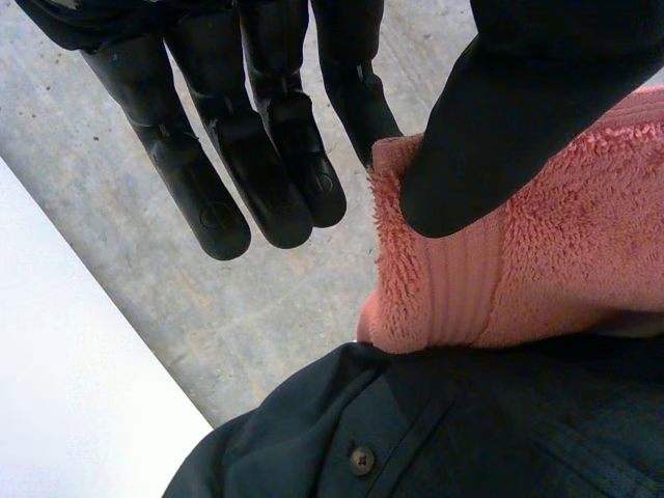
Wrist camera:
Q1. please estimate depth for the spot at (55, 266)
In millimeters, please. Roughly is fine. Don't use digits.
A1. Five hundred forty-four millimetres.

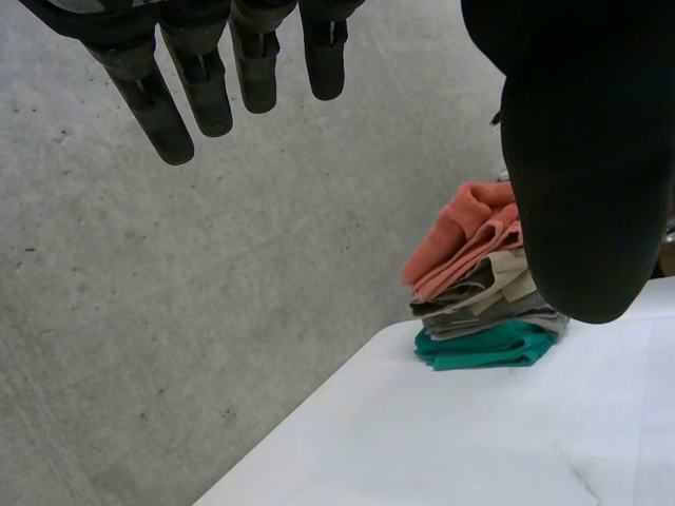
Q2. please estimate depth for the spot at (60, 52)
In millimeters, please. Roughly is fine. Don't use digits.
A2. Six hundred twenty-six millimetres.

